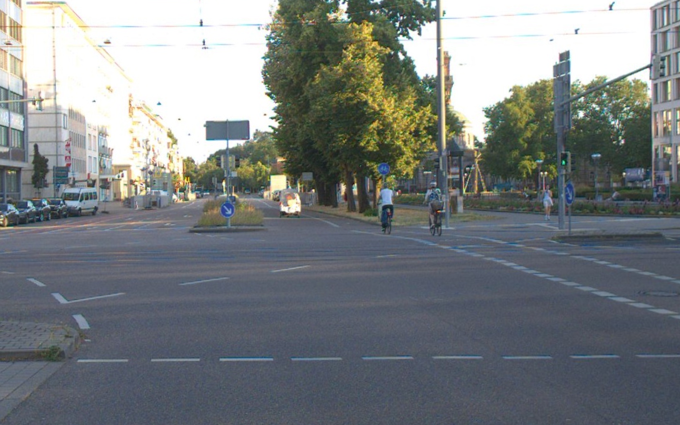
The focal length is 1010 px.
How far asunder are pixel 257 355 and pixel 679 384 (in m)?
3.92

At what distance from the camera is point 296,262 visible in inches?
861

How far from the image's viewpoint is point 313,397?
314 inches

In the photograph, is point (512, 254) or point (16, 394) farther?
point (512, 254)

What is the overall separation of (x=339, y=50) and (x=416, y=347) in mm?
58444

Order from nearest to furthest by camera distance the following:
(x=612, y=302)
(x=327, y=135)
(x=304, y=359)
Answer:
(x=304, y=359)
(x=612, y=302)
(x=327, y=135)

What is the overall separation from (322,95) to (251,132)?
61.9 ft

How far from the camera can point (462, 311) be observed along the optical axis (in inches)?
546

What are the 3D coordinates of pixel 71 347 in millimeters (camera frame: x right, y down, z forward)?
(-2641, 1268, 9779)

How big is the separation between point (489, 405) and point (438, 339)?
137 inches

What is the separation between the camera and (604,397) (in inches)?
322

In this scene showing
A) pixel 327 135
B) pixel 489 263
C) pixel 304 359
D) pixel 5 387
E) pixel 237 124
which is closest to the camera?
pixel 5 387

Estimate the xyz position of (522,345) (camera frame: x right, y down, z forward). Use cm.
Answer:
(193, 134, 1092)

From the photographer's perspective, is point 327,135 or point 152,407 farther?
point 327,135

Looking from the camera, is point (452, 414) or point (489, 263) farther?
point (489, 263)

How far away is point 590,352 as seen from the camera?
1052 cm

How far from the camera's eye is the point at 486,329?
39.6ft

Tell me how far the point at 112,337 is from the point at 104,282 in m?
6.68

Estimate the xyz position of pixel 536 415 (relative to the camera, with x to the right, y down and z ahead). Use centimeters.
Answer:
(143, 141, 755)

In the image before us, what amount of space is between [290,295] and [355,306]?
163cm

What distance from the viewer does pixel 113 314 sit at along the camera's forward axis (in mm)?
13195

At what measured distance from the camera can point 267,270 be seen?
19.7m

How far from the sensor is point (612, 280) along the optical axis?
58.2 ft
